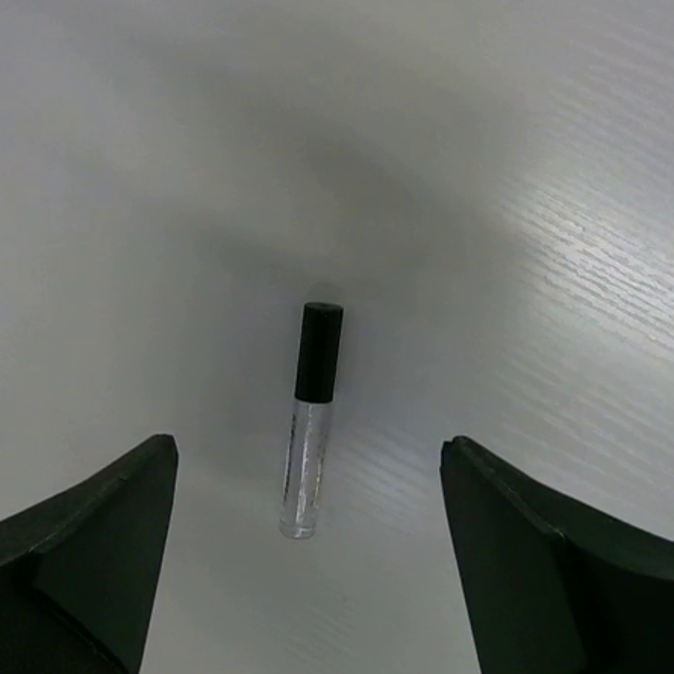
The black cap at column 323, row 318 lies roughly 66 mm from the fingertips.
